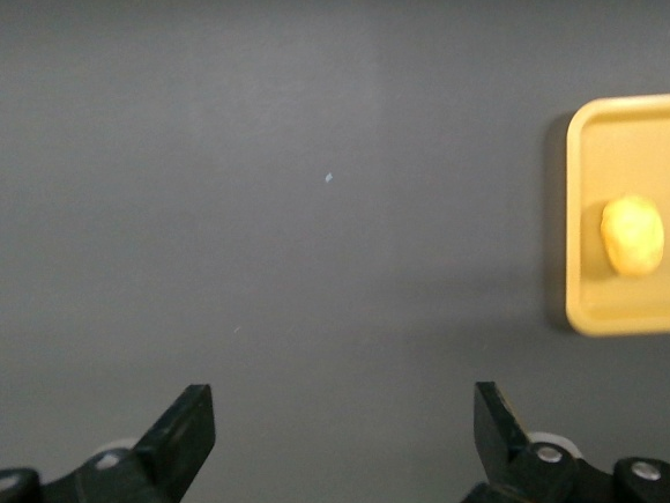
Would pulling the potato to the left bring it closer to the centre of the photo?
Answer: yes
Laying a cloth over one half of the frame, left or right, which half leaves the potato covered?
Answer: right
